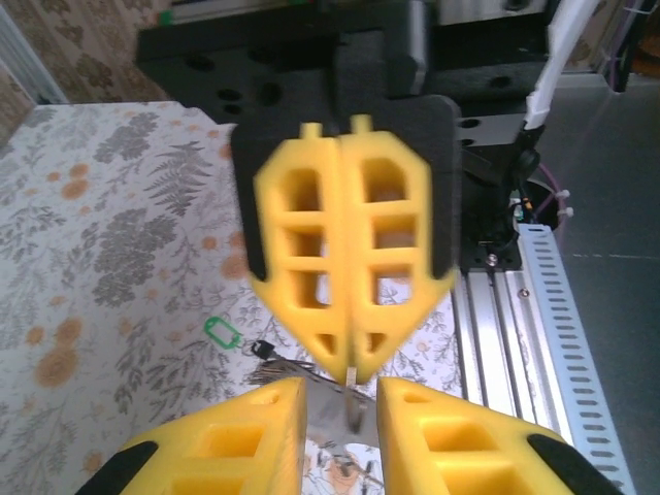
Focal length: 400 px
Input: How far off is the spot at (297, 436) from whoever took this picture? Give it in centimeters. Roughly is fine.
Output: ~9 cm
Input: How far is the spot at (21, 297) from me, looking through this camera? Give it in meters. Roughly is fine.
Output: ~0.49 m
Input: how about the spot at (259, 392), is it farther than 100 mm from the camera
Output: No
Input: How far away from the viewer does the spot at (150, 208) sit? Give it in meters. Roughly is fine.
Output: ~0.56 m
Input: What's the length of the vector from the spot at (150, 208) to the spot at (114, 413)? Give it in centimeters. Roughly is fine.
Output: ~28 cm
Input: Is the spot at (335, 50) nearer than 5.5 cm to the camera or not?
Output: No
